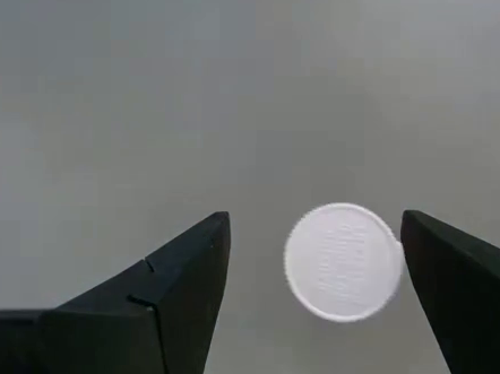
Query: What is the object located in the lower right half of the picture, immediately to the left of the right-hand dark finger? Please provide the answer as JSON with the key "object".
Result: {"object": "round white disc resembling a bottle cap"}
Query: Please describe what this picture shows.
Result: The picture shows a round white object resembling a bottle cap on a plain grey surface, with the dark fingers of a gripper visible at the lower edges.
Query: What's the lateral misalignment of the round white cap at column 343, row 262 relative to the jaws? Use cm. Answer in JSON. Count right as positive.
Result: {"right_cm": 0.2}
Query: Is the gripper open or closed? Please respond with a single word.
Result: Open
